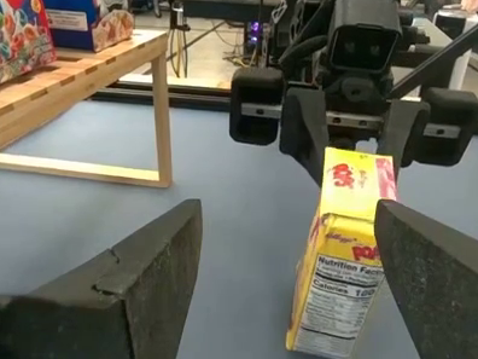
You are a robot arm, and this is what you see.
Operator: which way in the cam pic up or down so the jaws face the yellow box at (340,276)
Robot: To face the yellow box head-on, the arm should shift in its camera frame down.
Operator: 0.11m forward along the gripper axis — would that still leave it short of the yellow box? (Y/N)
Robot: N.
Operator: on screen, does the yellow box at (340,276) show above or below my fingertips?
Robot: The yellow box at (340,276) appears below the fingertips in the picture.
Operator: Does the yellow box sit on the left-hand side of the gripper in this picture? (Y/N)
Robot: N.
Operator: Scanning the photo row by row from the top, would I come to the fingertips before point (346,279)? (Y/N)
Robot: Y.
